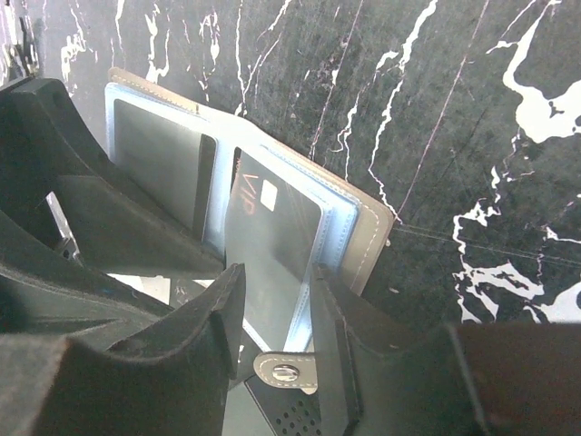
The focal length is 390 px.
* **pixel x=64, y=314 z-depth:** 5.9 inches
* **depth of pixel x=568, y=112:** 3.6 inches
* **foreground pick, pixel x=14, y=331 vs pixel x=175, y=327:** pixel x=175, y=327
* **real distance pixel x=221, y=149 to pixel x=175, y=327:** 4.2 inches
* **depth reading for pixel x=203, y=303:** 3.9 inches
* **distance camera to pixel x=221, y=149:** 6.9 inches
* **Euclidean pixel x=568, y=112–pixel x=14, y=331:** 7.6 inches
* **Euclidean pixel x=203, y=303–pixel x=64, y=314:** 3.3 inches
